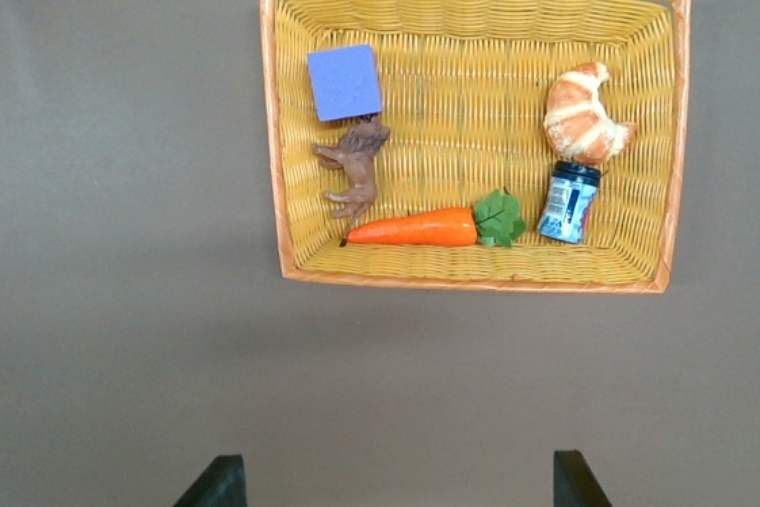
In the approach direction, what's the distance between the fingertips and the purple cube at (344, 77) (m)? 0.346 metres.
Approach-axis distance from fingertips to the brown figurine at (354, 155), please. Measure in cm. 38.8 centimetres.
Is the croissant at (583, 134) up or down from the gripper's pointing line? Up.
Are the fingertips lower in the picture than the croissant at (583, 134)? Yes.
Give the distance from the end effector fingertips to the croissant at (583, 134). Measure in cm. 42.4 centimetres.
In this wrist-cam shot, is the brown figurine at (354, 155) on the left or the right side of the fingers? Left.
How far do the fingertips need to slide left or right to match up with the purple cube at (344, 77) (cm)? 7.1 centimetres to the left.
